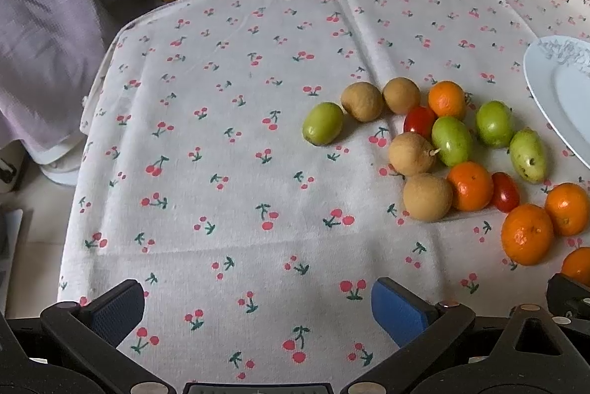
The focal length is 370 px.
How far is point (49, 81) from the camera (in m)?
0.509
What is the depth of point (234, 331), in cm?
18.9
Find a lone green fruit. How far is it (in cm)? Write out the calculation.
Location: (322, 122)
Opposite edges: (306, 115), (341, 132)
Span in pixels = √((341 − 306)² + (132 − 115)²) = 39 px
Physical span ≈ 2.6 cm
Distance from the camera = focal length × physical span ÷ span in pixels = 370 × 2.6 ÷ 39 = 24.7 cm
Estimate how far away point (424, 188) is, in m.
0.193
